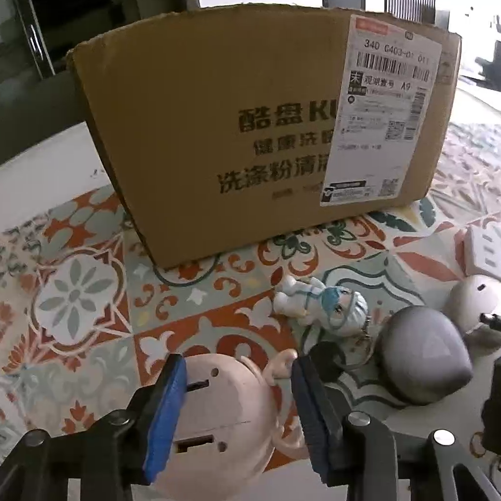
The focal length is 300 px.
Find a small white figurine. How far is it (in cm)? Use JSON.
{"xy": [340, 311], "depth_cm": 14.7}
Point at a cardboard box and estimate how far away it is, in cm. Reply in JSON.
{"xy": [177, 90], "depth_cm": 10.4}
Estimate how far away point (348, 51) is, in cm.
10.4
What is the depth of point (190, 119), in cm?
11.8
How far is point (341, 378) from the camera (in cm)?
15.1
